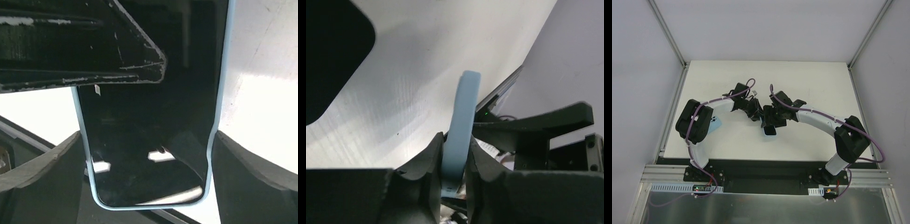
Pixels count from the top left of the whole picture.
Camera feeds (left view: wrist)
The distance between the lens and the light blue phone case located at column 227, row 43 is 11.4 cm.
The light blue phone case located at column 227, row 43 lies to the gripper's right.
